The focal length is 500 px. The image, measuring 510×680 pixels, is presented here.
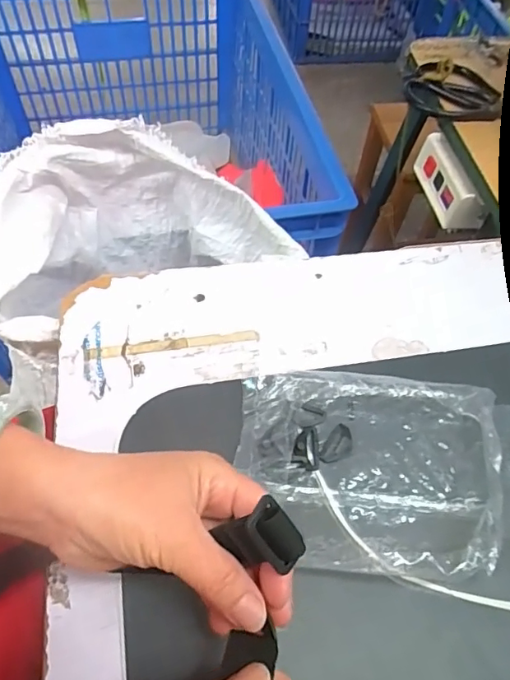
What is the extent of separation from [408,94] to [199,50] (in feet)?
2.79

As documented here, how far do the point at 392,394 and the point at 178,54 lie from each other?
46.62 inches

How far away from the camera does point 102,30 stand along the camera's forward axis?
1143mm

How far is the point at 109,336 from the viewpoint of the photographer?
391mm

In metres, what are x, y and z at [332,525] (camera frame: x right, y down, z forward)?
(0.050, 0.119, 0.322)

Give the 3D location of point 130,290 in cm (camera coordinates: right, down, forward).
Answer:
(-10.3, -4.1, 41.6)

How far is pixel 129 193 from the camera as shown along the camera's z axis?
62.9 cm

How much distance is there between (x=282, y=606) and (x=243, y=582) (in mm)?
22

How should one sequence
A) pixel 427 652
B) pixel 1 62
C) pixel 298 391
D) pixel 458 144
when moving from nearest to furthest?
pixel 427 652 → pixel 298 391 → pixel 458 144 → pixel 1 62

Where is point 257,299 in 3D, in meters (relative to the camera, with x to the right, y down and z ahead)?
(0.002, -0.034, 0.418)

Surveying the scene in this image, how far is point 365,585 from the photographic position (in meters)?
0.31

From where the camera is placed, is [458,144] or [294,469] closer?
[294,469]

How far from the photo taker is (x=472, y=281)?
0.45 meters

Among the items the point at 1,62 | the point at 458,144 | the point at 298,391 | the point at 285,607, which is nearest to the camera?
the point at 285,607

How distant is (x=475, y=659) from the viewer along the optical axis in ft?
0.96

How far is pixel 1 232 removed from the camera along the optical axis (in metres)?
0.53

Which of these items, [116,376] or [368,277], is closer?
[116,376]

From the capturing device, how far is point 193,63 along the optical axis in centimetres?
127.0

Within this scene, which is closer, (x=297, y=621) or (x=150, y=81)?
(x=297, y=621)

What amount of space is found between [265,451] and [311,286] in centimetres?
15.5

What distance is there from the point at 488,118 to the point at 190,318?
1.383ft

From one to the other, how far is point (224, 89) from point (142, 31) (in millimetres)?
244

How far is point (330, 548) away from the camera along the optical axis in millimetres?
307
